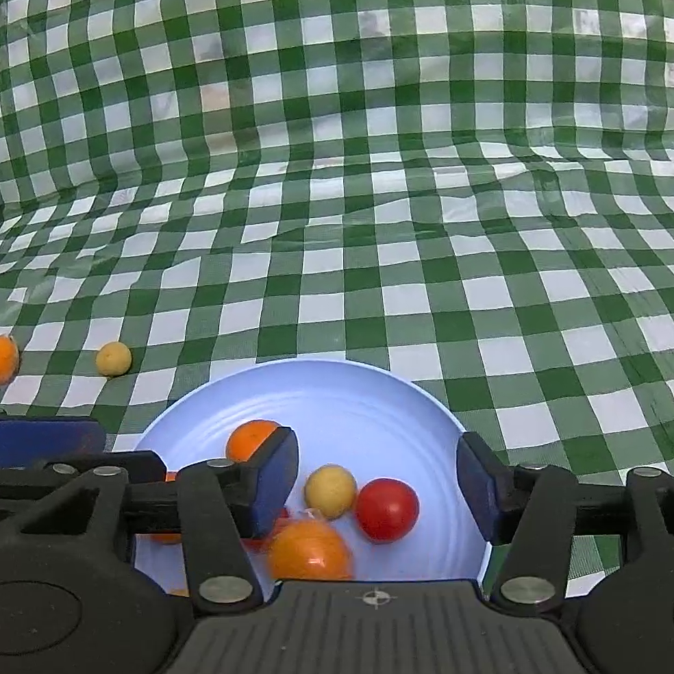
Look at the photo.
| line length the yellow fruit at x=331, y=488 to the blue plate at x=353, y=416 | 59 mm |
| the yellow fruit at x=331, y=488 span across | 26 mm |
| depth reading for the plastic-wrapped orange at x=307, y=549 | 205 mm |
